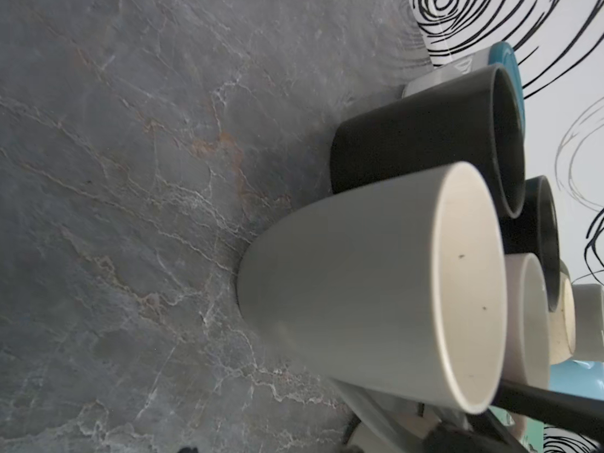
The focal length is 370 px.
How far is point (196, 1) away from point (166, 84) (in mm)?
47

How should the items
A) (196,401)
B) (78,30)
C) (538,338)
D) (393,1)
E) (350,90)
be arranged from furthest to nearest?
(393,1) > (350,90) > (538,338) > (196,401) > (78,30)

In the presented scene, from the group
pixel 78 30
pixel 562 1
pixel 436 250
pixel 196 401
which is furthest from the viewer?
pixel 562 1

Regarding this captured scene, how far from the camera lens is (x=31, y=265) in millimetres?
114

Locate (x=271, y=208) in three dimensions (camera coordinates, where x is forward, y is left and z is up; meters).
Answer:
(0.207, 0.018, 0.009)

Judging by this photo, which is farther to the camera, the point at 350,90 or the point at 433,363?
the point at 350,90

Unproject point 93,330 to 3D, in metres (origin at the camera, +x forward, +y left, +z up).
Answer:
(0.126, 0.076, -0.036)

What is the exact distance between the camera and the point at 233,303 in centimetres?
17.8

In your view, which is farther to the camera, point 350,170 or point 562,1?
point 562,1

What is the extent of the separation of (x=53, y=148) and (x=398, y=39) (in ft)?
1.067

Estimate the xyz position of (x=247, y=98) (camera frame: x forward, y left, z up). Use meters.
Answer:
(0.200, 0.030, 0.064)

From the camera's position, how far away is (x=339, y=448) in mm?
232

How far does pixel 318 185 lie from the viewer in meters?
0.243

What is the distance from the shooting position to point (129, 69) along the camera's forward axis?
14.9 centimetres

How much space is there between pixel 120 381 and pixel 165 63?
126 millimetres

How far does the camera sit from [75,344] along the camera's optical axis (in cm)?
12.1

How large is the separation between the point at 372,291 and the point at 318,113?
0.156 metres

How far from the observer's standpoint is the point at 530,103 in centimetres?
48.0

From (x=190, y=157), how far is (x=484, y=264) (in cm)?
13.8

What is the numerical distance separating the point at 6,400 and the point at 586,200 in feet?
2.201

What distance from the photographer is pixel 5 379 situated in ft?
0.344

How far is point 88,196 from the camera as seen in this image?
5.14 inches
